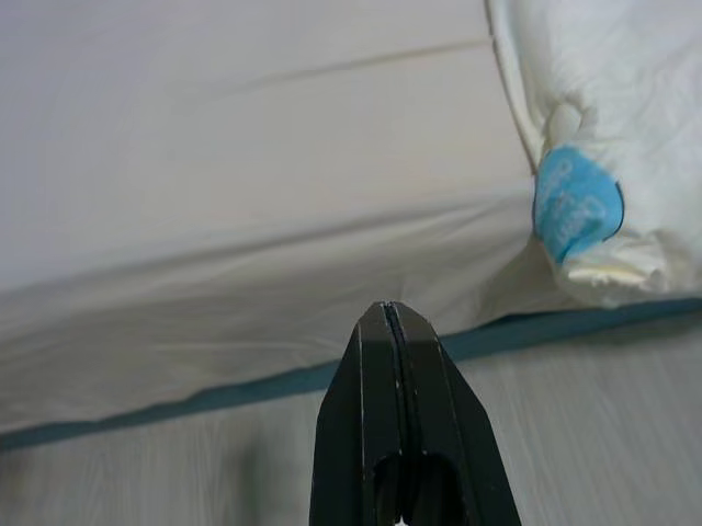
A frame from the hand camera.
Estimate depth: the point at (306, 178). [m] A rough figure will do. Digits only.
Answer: 0.38
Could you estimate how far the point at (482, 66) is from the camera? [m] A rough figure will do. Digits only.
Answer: 0.45
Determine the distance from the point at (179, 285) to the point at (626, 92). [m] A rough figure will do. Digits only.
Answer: 0.40
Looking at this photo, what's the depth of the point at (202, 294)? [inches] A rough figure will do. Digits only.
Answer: 14
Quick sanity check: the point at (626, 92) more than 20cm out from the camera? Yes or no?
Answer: Yes
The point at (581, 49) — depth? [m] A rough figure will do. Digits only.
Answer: 0.40
